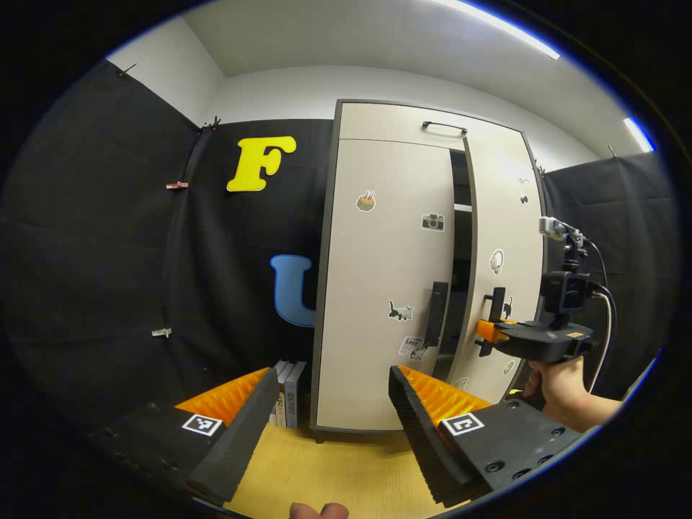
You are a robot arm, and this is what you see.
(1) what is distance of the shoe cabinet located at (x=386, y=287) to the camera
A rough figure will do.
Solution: 452 mm
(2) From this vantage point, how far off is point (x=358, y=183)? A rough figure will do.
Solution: 459 mm
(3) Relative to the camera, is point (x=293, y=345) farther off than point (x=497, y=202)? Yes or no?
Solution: Yes
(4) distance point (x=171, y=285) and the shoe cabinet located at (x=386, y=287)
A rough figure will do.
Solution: 844 mm
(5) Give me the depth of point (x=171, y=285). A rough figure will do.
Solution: 740 mm
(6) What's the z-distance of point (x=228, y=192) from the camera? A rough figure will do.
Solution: 842 mm
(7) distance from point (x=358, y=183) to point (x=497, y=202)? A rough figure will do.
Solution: 320 mm
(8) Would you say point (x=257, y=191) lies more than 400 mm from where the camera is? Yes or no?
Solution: Yes
